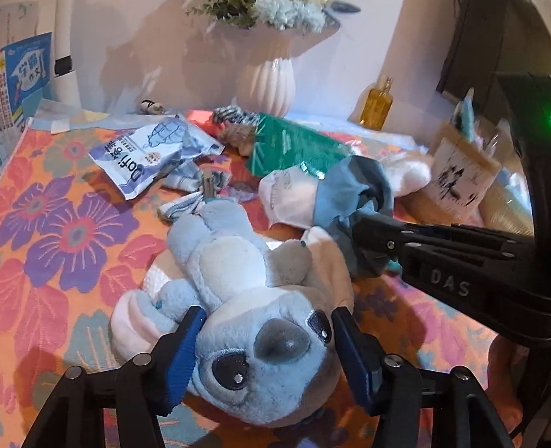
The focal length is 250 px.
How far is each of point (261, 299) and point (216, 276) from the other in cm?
2.8

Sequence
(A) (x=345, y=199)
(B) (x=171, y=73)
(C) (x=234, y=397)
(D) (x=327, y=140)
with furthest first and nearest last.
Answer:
(B) (x=171, y=73), (D) (x=327, y=140), (A) (x=345, y=199), (C) (x=234, y=397)

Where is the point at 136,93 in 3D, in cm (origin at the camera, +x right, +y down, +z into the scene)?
(-25.6, -25.3, 37.3)

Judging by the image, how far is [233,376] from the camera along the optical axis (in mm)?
86

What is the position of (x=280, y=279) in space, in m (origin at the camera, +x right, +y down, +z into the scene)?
(0.003, 0.029, 0.130)

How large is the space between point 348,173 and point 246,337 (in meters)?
0.152

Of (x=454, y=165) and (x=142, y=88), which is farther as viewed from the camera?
(x=142, y=88)

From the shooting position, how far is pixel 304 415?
0.288 feet

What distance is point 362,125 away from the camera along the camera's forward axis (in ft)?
1.707

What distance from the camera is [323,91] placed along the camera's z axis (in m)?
0.468

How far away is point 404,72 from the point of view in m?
0.448

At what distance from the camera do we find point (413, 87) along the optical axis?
0.479 metres

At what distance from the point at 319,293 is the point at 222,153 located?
0.230 m

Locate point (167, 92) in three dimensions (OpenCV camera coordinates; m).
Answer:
(-0.199, -0.252, 0.394)

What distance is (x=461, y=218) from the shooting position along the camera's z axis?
242mm

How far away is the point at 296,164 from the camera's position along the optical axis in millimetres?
245

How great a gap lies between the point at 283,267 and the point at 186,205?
11.3cm

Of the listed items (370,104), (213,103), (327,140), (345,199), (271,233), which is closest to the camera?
(345,199)

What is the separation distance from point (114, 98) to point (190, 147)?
299mm

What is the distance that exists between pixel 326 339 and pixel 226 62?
463 mm

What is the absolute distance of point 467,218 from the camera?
0.806 ft

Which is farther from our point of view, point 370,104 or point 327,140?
point 370,104

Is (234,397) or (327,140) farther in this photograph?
(327,140)
